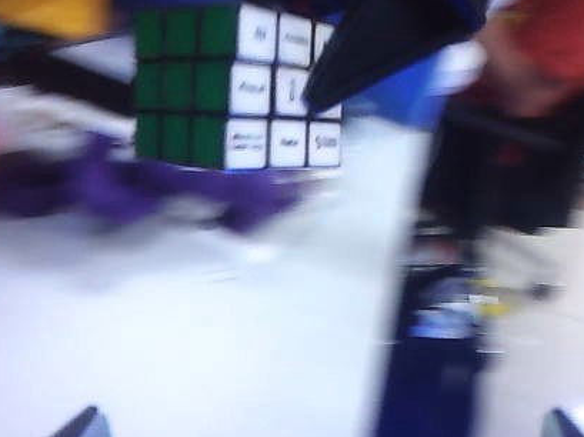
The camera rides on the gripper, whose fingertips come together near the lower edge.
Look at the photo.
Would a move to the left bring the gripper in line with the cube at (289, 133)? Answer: yes
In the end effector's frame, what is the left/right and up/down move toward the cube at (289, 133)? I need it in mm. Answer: 26 mm left / 26 mm down
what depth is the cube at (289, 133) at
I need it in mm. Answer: 232 mm
